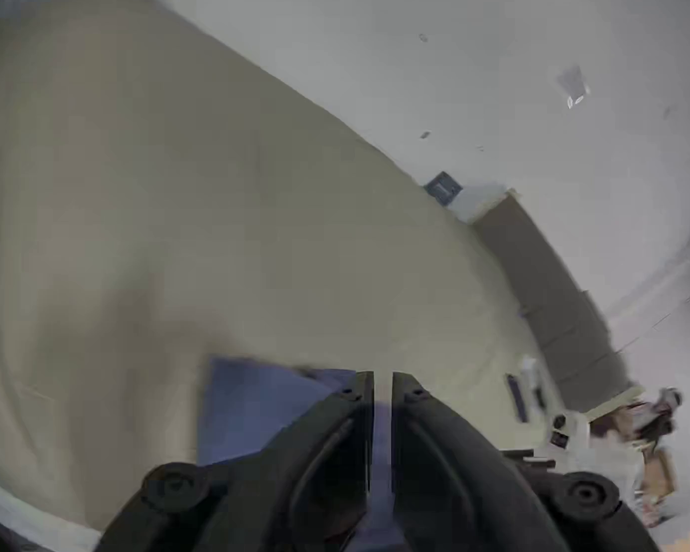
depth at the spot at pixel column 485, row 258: 120.5 centimetres
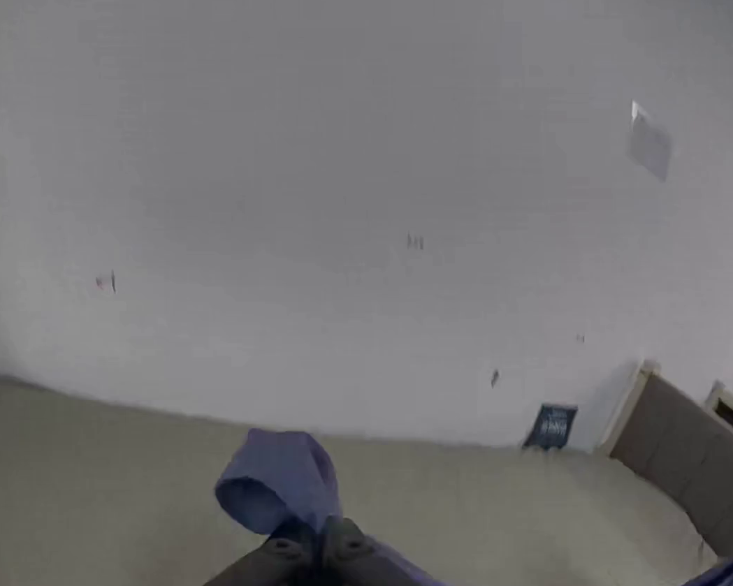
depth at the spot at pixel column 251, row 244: 78.0 centimetres
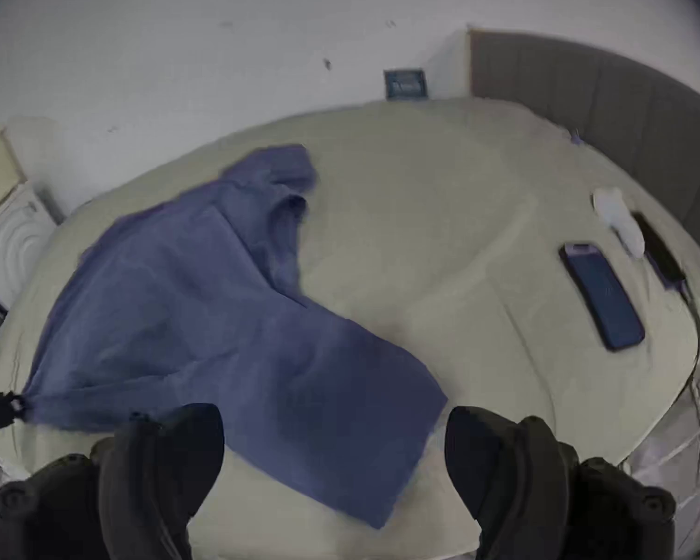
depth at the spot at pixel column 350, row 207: 36.0 centimetres
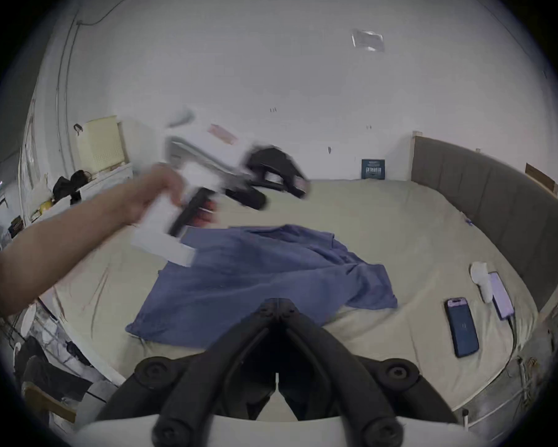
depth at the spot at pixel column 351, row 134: 97.9 centimetres
